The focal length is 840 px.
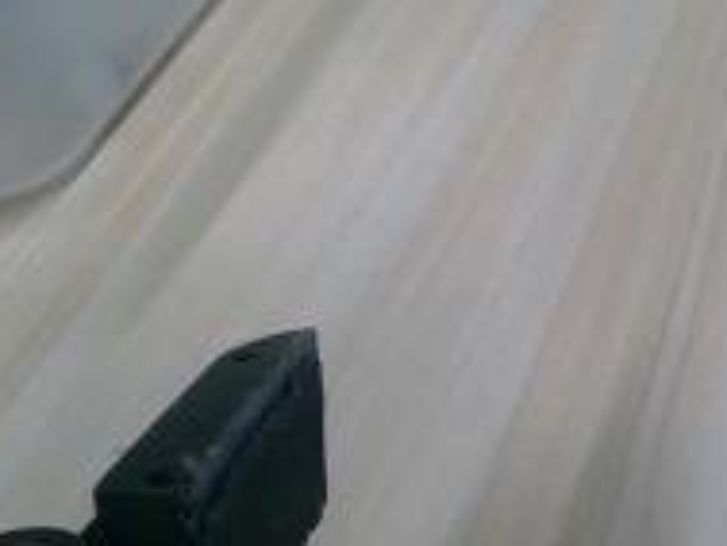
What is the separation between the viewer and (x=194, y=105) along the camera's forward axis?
193mm

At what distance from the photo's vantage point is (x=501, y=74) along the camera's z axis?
195mm

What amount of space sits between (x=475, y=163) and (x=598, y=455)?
6.9cm

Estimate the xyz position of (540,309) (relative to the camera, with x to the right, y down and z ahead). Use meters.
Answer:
(0.035, 0.007, 0.162)

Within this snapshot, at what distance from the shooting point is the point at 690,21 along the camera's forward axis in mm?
201

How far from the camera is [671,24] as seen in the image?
0.660ft

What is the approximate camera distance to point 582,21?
0.203 meters

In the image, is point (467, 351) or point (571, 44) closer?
point (467, 351)

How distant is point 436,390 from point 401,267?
1.08 inches

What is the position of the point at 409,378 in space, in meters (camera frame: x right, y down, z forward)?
(0.009, 0.020, 0.157)

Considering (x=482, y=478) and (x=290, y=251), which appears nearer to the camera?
(x=482, y=478)

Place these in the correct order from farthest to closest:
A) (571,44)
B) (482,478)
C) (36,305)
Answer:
(571,44)
(36,305)
(482,478)

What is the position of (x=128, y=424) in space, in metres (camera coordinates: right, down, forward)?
(-0.040, 0.027, 0.156)

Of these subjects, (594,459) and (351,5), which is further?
(351,5)

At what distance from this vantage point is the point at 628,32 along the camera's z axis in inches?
7.87

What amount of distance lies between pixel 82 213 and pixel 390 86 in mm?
70

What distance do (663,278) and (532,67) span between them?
0.062m

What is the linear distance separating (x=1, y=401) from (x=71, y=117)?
0.053 m

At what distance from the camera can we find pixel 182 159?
0.186 meters

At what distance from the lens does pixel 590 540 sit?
0.139 meters

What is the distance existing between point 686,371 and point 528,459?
0.036m

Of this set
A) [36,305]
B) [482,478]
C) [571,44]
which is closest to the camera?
[482,478]

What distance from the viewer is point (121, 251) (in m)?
0.175
